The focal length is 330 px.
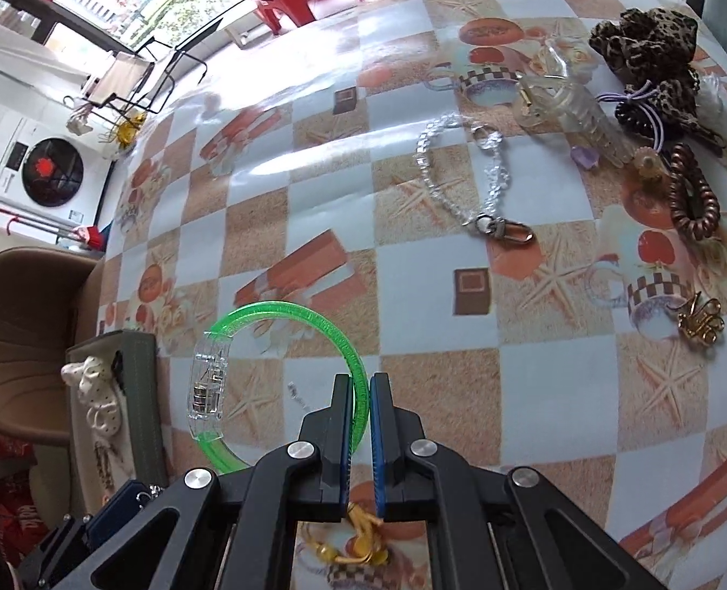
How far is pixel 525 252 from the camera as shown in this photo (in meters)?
0.16

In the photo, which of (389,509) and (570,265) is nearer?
(389,509)

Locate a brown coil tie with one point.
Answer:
(692, 197)

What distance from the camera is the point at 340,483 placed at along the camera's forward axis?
71mm

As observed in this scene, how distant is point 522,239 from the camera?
16.5 centimetres

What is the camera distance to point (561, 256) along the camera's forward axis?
15.5 cm

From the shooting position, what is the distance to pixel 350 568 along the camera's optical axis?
16.1 cm

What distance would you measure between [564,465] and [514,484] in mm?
109

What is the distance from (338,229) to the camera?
0.21m

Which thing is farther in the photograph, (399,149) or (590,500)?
(399,149)

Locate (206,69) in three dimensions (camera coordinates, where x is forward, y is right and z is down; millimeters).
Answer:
(1495, -932, -1359)

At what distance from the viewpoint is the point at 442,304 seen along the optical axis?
17.8cm

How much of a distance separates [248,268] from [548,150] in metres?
0.22

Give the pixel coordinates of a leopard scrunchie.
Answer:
[648,46]

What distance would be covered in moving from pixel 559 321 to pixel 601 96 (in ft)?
0.49

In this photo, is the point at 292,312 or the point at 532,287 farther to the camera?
the point at 532,287

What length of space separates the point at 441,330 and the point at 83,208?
2.44 meters

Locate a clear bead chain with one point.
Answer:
[454, 175]

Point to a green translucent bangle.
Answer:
(281, 310)

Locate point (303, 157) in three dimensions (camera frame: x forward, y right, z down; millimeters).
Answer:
(239, -46, -106)

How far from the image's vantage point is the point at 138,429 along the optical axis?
22.8 cm

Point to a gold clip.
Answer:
[700,319]
